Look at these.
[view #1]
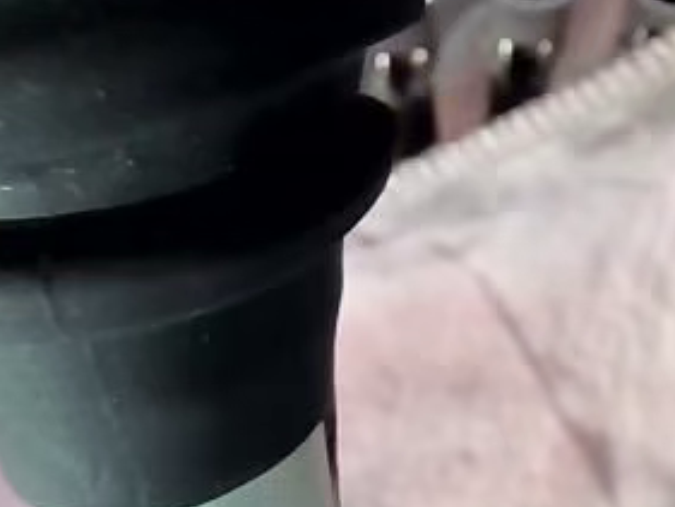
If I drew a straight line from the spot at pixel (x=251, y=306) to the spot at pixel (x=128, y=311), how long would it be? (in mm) 11 millimetres
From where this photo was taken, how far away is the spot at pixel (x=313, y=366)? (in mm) 83 millimetres
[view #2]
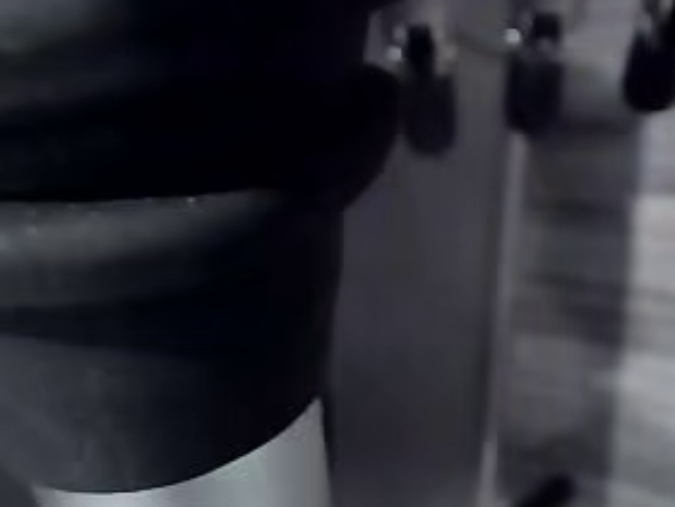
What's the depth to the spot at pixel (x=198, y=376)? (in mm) 69 millimetres
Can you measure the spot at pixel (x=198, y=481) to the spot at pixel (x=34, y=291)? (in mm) 26 millimetres
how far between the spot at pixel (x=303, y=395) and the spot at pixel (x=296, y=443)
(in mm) 6 millimetres
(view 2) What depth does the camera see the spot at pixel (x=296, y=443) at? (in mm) 80 millimetres
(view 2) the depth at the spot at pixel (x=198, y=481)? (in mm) 76 millimetres
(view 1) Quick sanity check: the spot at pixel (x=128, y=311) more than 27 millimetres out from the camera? yes
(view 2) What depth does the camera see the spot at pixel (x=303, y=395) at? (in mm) 77 millimetres
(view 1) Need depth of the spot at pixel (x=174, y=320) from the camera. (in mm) 67 millimetres
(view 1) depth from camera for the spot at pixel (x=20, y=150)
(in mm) 59 millimetres
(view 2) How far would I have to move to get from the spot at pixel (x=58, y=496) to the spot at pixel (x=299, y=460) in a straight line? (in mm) 22 millimetres
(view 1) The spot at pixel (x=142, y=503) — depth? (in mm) 84 millimetres
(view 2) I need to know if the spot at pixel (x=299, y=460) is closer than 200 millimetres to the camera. yes
